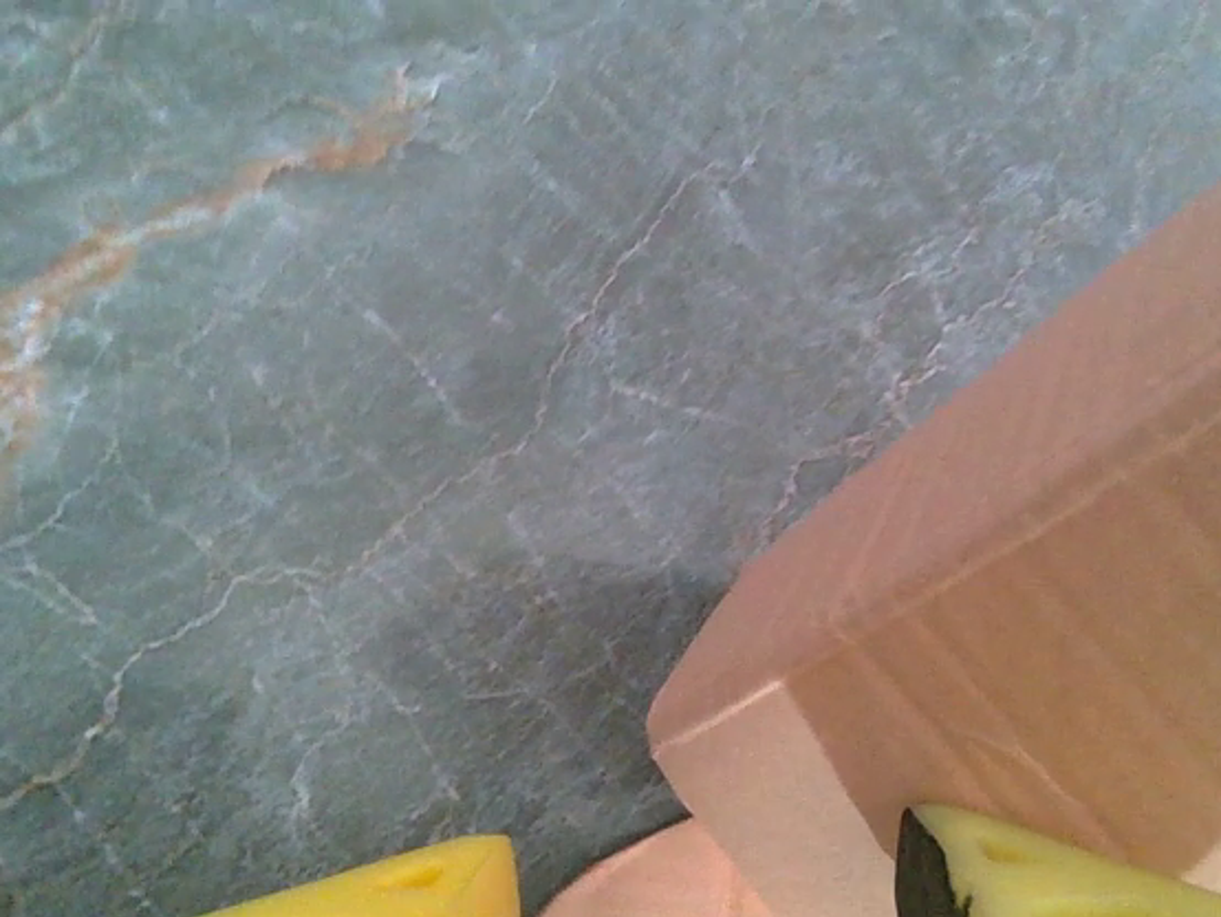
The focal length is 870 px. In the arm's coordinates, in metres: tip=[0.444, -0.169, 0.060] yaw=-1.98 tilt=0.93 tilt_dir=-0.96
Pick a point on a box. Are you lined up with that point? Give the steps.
Box: pixel (1098, 616)
Where the gripper would land if it went straight down: (537, 840)
Error right in the image ≈ 0.013 m
Error up in the image ≈ 0.020 m
Image right, in the arm's axes = (cos(yaw), sin(yaw)) = (cos(-1.98), sin(-1.98)) = (-0.398, -0.917)
Image up, in the arm's axes = (-sin(yaw), cos(yaw)) = (0.917, -0.398)
Move = error right × image right + error up × image up = 0.013 × (-0.398, -0.917) + 0.020 × (0.917, -0.398) = (0.013, -0.020) m
Target = tip + move = (0.444, -0.169) + (0.013, -0.020) = (0.457, -0.189) m
Length of the move = √(0.013² + (-0.020)²) = 0.024 m
Lined up (within 0.02 m)? 0.024 ≥ 0.02, so no
